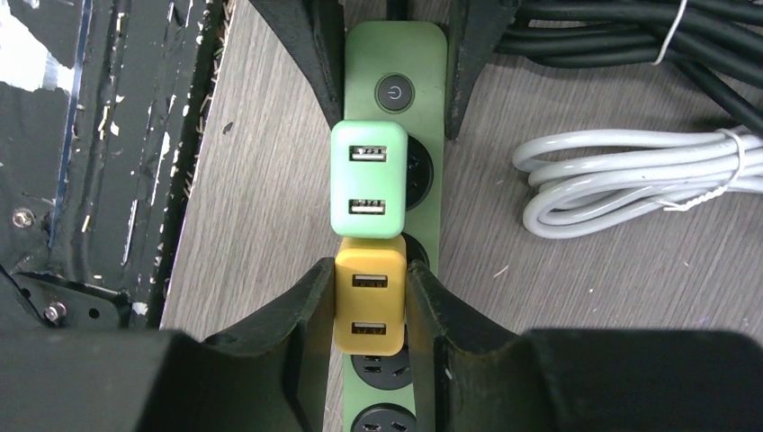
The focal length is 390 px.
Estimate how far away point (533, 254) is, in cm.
21.0
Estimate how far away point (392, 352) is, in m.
0.141
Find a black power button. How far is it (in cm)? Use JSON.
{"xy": [396, 89], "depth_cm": 16.9}
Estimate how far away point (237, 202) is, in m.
0.213
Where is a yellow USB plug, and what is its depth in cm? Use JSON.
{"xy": [369, 263], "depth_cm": 13.6}
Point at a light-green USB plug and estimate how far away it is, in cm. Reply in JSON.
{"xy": [369, 141], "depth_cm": 13.0}
